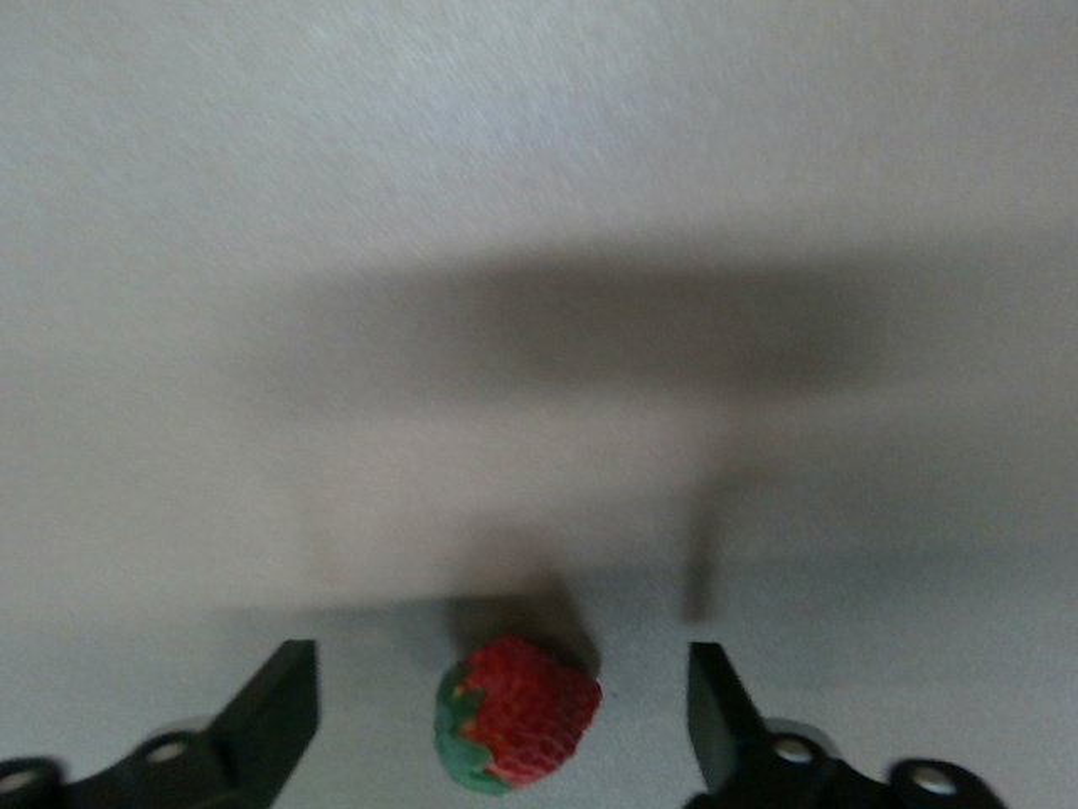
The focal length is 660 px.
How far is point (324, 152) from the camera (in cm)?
12.0
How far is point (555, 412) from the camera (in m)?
0.133
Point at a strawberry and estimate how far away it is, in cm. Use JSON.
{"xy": [514, 708], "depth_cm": 13.6}
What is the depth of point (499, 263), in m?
0.124
